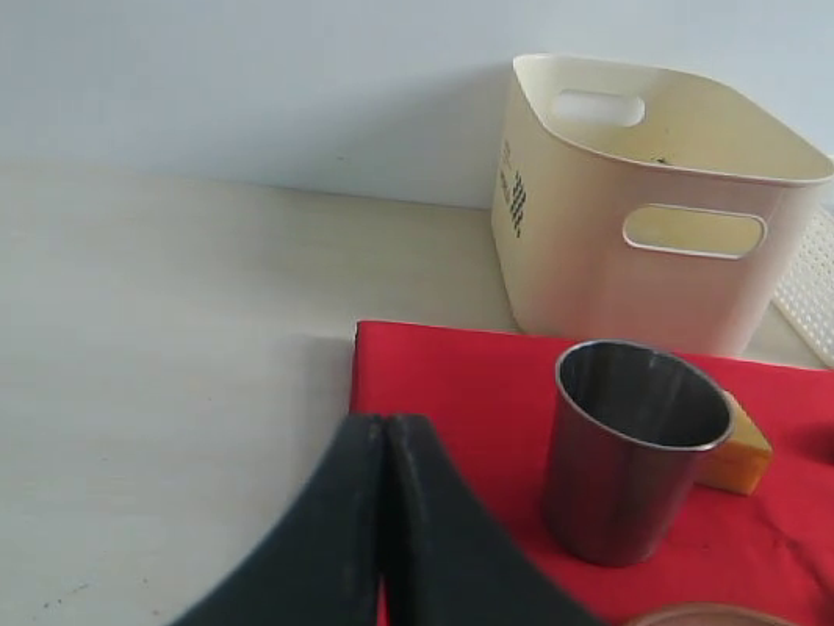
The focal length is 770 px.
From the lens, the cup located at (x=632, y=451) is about 31.1 cm away.
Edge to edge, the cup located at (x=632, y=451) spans 6.3 cm.
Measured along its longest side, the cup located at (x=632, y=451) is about 9.6 cm.
